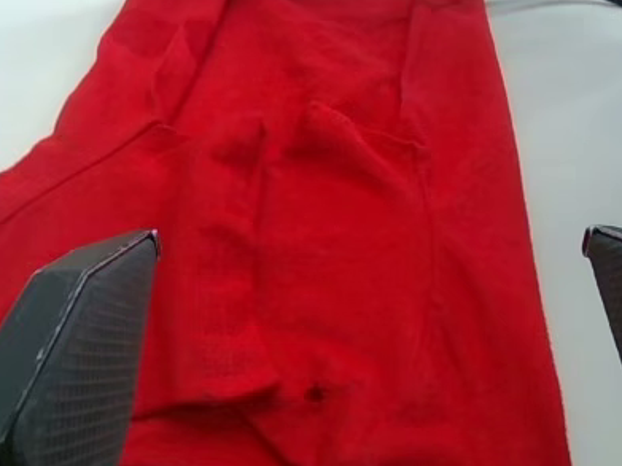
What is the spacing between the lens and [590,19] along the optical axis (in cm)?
43.0

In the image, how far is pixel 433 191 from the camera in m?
0.256

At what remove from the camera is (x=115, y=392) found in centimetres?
8.0

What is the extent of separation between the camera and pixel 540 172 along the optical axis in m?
0.294

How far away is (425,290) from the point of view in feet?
0.709

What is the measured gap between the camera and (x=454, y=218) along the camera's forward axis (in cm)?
24.3

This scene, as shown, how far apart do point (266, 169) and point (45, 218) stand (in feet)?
0.290

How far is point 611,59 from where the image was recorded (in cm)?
38.8

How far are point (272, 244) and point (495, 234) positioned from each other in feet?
0.280

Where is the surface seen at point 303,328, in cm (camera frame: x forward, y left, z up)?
(20.2, 0.3, -3.0)

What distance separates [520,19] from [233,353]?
342mm

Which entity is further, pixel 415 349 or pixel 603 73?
pixel 603 73

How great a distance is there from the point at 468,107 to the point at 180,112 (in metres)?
0.138

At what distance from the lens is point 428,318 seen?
0.207m

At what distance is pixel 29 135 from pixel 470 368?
219mm

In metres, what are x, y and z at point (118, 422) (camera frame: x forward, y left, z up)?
(0.082, 0.025, -0.024)

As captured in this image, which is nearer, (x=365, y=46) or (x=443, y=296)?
(x=443, y=296)

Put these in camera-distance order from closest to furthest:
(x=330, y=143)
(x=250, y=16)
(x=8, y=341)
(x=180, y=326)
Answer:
(x=8, y=341) < (x=180, y=326) < (x=330, y=143) < (x=250, y=16)

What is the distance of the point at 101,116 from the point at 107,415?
216mm

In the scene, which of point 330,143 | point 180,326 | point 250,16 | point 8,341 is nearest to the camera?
point 8,341

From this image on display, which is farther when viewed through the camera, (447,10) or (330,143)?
(447,10)

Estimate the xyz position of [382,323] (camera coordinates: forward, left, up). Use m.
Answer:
(0.205, -0.023, -0.029)

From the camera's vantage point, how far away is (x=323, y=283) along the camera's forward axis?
0.711ft
